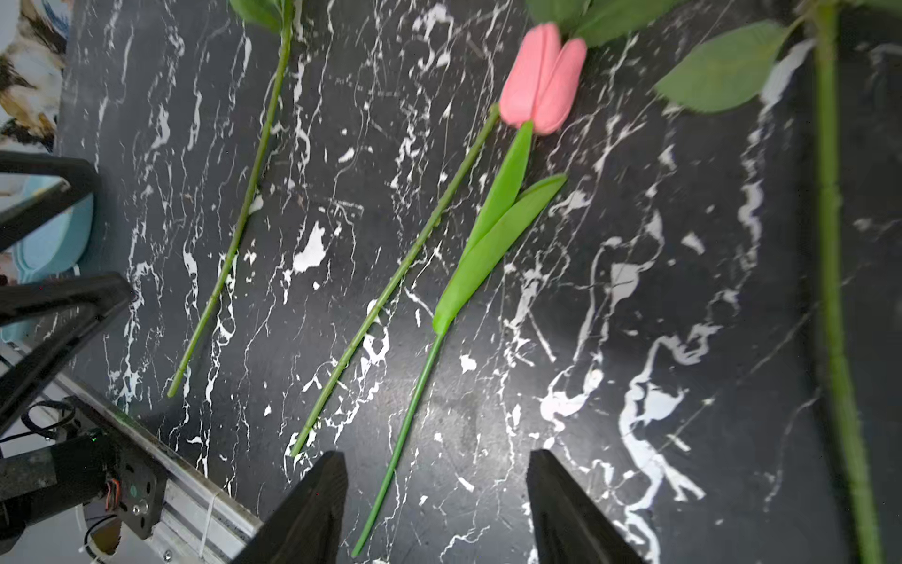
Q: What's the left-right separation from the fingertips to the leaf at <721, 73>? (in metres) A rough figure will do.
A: right 0.13 m
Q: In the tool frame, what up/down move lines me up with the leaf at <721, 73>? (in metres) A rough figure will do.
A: up 0.11 m
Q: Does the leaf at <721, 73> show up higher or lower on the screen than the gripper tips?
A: higher
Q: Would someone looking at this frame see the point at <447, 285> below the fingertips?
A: no
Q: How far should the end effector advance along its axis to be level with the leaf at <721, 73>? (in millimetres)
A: 122 mm
